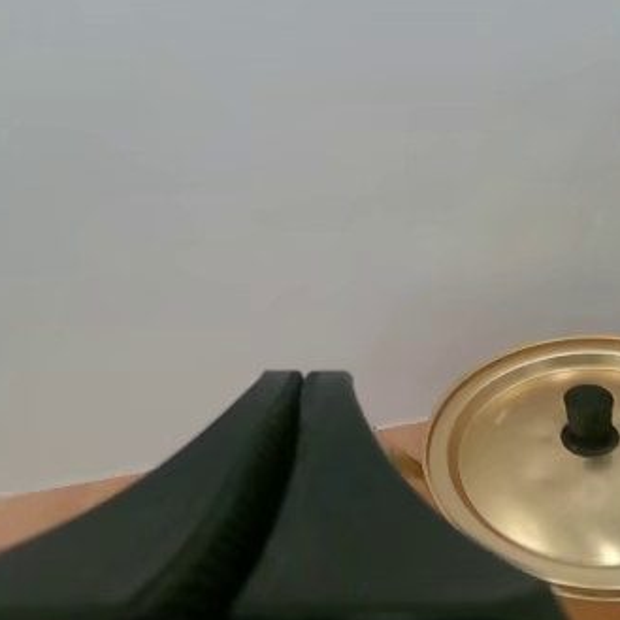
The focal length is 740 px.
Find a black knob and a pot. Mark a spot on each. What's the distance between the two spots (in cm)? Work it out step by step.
Black knob: at (590, 436), depth ≈ 35.1 cm
Pot: at (617, 464), depth ≈ 34.2 cm
Gap in the image plane ≈ 1.5 cm
Depth gap = 35.1 − 34.2 = 0.9 cm
Distance = √(gap in the image plane² + depth gap²) = √(1.5² + 0.9²) = 1.7 cm
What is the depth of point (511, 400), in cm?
38.9
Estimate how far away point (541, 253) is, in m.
0.455
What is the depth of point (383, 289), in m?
0.457
